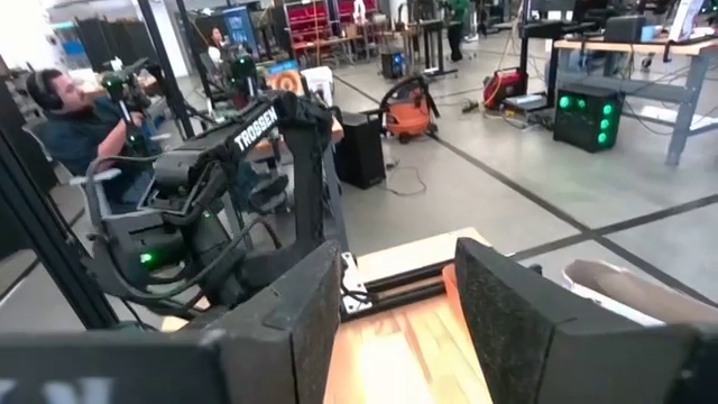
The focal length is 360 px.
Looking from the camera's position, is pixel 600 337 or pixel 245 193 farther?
pixel 245 193

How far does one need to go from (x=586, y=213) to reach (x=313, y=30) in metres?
4.422

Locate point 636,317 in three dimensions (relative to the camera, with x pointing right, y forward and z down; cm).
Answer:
(20.5, 26.4, 8.6)

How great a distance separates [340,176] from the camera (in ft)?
10.689

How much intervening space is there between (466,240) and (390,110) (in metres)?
4.112

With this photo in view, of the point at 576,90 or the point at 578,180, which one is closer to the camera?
the point at 578,180

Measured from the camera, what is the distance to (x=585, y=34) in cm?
324.2

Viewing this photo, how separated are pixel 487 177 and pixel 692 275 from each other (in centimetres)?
145.0

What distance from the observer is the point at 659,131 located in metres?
3.225

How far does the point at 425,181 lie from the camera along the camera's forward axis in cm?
306.7

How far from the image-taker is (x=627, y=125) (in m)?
3.453

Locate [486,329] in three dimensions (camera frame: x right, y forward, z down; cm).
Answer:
(3.0, 8.4, 3.0)

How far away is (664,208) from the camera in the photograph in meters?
2.236

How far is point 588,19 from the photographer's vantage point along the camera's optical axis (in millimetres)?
3301

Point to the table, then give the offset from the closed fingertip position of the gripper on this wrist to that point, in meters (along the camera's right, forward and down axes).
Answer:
(381, 350), offset (0.033, 0.526, 0.245)

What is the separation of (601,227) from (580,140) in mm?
1304

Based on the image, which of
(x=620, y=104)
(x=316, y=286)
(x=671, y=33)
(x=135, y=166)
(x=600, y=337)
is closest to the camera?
(x=600, y=337)

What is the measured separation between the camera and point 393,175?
3.253 metres
